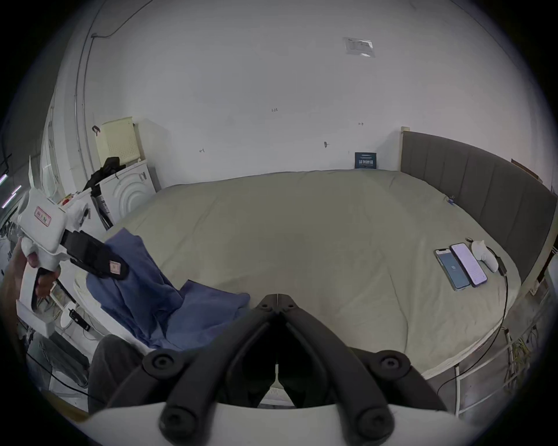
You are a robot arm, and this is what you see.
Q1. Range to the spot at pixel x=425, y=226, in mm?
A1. 411 mm

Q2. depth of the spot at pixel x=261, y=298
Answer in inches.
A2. 12 in

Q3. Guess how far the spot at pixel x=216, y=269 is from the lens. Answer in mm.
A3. 390 mm

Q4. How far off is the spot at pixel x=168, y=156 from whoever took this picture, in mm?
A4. 1234 mm

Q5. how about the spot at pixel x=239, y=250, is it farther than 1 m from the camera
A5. Nope

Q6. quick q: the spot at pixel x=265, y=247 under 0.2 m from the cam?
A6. Nope

